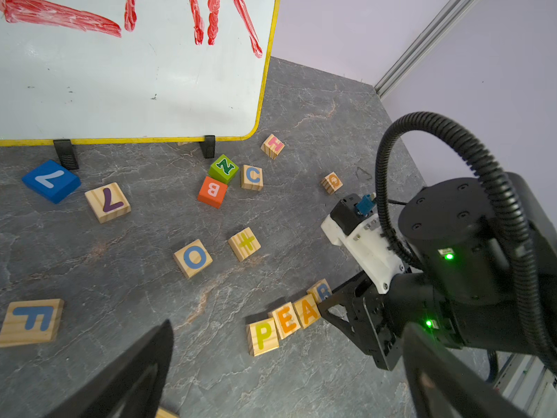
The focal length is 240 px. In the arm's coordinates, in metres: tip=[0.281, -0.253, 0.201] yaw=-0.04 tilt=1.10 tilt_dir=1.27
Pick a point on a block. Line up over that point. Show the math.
Block: at (30, 325)
Spot straight below the gripper: (193, 355)
Offset right in the picture ≈ -0.131 m
Offset up in the picture ≈ 0.017 m
Picture right, in the arm's axes = (cos(yaw), sin(yaw)) = (cos(-0.04), sin(-0.04)) = (0.999, -0.040)
Picture up, in the arm's axes = (-sin(yaw), cos(yaw)) = (0.040, 0.999)
Move = offset right × picture right + offset up × picture up = -0.131 × (0.999, -0.040) + 0.017 × (0.040, 0.999) = (-0.130, 0.022) m
Target = tip + move = (0.281, -0.253) + (-0.130, 0.022) = (0.151, -0.231) m
Length of the move = √((-0.130)² + 0.022²) = 0.132 m
Lined up to begin with (within 0.02 m)? 0.132 ≥ 0.02, so no
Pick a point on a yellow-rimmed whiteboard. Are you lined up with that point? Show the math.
Yellow-rimmed whiteboard: at (88, 71)
Spot straight below the gripper: (193, 355)
Offset right in the picture ≈ -0.156 m
Offset up in the picture ≈ 0.214 m
Picture right, in the arm's axes = (cos(yaw), sin(yaw)) = (cos(-0.04), sin(-0.04)) = (0.999, -0.040)
Picture up, in the arm's axes = (-sin(yaw), cos(yaw)) = (0.040, 0.999)
Move = offset right × picture right + offset up × picture up = -0.156 × (0.999, -0.040) + 0.214 × (0.040, 0.999) = (-0.147, 0.220) m
Target = tip + move = (0.281, -0.253) + (-0.147, 0.220) = (0.134, -0.033) m
Length of the move = √((-0.147)² + 0.220²) = 0.265 m
Lined up (within 0.02 m)? 0.265 ≥ 0.02, so no
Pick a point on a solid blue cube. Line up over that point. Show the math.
Solid blue cube: at (51, 180)
Spot straight below the gripper: (193, 355)
Offset right in the picture ≈ -0.166 m
Offset up in the picture ≈ 0.135 m
Picture right, in the arm's axes = (cos(yaw), sin(yaw)) = (cos(-0.04), sin(-0.04)) = (0.999, -0.040)
Picture up, in the arm's axes = (-sin(yaw), cos(yaw)) = (0.040, 0.999)
Move = offset right × picture right + offset up × picture up = -0.166 × (0.999, -0.040) + 0.135 × (0.040, 0.999) = (-0.160, 0.142) m
Target = tip + move = (0.281, -0.253) + (-0.160, 0.142) = (0.121, -0.111) m
Length of the move = √((-0.160)² + 0.142²) = 0.214 m
Lined up to begin with (within 0.02 m)? 0.214 ≥ 0.02, so no
